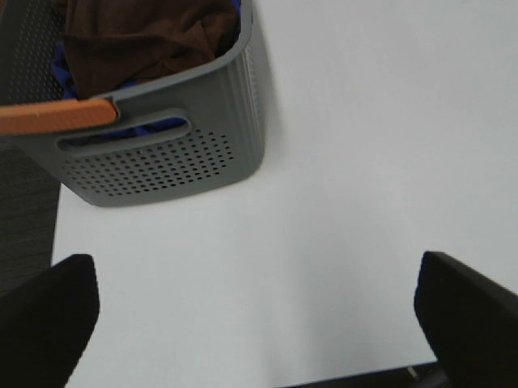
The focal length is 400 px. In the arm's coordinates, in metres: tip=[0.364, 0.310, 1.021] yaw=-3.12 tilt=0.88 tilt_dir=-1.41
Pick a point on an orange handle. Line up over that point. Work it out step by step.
Orange handle: pixel (53, 116)
Where the gripper would land: (300, 361)
Error right in the image ≈ -0.176 m
Error up in the image ≈ 0.162 m
Image right, in the arm's axes = (cos(yaw), sin(yaw)) = (cos(-3.12), sin(-3.12)) = (-1.000, -0.022)
Image up, in the arm's axes = (-sin(yaw), cos(yaw)) = (0.022, -1.000)
Move = error right × image right + error up × image up = -0.176 × (-1.000, -0.022) + 0.162 × (0.022, -1.000) = (0.180, -0.158) m
Goal = tip + move = (0.364, 0.310) + (0.180, -0.158) = (0.544, 0.152) m
Length of the move = √(0.180² + (-0.158)²) = 0.240 m
Lined up before moving (within 0.02 m)? 0.240 ≥ 0.02, so no
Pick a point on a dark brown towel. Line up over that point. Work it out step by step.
Dark brown towel: pixel (142, 35)
Where the gripper would land: (300, 361)
Error right in the image ≈ -0.151 m
Error up in the image ≈ 0.318 m
Image right, in the arm's axes = (cos(yaw), sin(yaw)) = (cos(-3.12), sin(-3.12)) = (-1.000, -0.022)
Image up, in the arm's axes = (-sin(yaw), cos(yaw)) = (0.022, -1.000)
Move = error right × image right + error up × image up = -0.151 × (-1.000, -0.022) + 0.318 × (0.022, -1.000) = (0.158, -0.315) m
Goal = tip + move = (0.364, 0.310) + (0.158, -0.315) = (0.522, -0.005) m
Length of the move = √(0.158² + (-0.315)²) = 0.352 m
Lined up before moving (within 0.02 m)? 0.352 ≥ 0.02, so no
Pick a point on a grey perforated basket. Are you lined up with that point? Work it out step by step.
Grey perforated basket: pixel (163, 162)
Where the gripper would land: (300, 361)
Error right in the image ≈ -0.124 m
Error up in the image ≈ 0.176 m
Image right, in the arm's axes = (cos(yaw), sin(yaw)) = (cos(-3.12), sin(-3.12)) = (-1.000, -0.022)
Image up, in the arm's axes = (-sin(yaw), cos(yaw)) = (0.022, -1.000)
Move = error right × image right + error up × image up = -0.124 × (-1.000, -0.022) + 0.176 × (0.022, -1.000) = (0.128, -0.173) m
Goal = tip + move = (0.364, 0.310) + (0.128, -0.173) = (0.492, 0.137) m
Length of the move = √(0.128² + (-0.173)²) = 0.215 m
Lined up (within 0.02 m)? 0.215 ≥ 0.02, so no
